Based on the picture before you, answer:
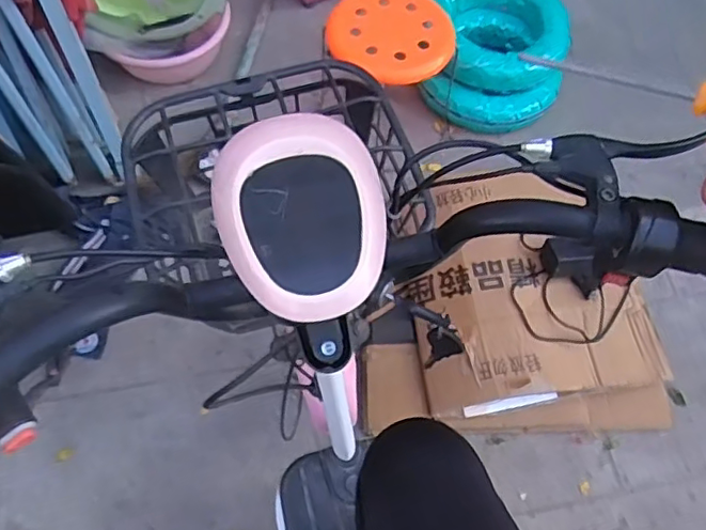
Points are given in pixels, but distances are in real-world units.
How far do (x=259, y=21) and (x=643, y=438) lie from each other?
4.941 feet

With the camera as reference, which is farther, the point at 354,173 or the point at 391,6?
the point at 391,6

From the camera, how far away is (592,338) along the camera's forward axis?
4.300ft

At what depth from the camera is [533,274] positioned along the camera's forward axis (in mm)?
1354

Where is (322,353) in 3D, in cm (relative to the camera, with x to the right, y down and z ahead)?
(-2.5, 7.3, 52.5)

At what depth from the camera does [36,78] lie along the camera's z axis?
4.441ft

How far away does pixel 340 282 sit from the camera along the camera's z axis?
0.380 meters

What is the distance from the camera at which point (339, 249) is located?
38.4 cm

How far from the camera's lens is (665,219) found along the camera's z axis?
372mm

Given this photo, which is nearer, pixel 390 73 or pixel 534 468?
pixel 534 468

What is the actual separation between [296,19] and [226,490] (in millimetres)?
1342

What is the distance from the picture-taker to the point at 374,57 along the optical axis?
56.81 inches

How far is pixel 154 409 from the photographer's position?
4.453 ft

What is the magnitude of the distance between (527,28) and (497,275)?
810 mm

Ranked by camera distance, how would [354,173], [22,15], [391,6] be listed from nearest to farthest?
1. [354,173]
2. [22,15]
3. [391,6]

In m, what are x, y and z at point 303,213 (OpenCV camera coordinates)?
(-0.030, -0.031, 0.392)

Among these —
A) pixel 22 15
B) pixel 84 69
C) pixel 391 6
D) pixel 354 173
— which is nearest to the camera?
pixel 354 173

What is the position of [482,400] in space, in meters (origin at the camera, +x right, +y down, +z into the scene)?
(0.257, 0.269, 1.243)

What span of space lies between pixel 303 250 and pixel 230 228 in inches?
1.92

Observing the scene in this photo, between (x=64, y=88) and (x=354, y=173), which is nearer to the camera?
(x=354, y=173)

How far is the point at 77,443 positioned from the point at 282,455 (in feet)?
1.360

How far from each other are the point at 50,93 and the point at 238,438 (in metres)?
0.814

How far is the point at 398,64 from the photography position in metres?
1.445
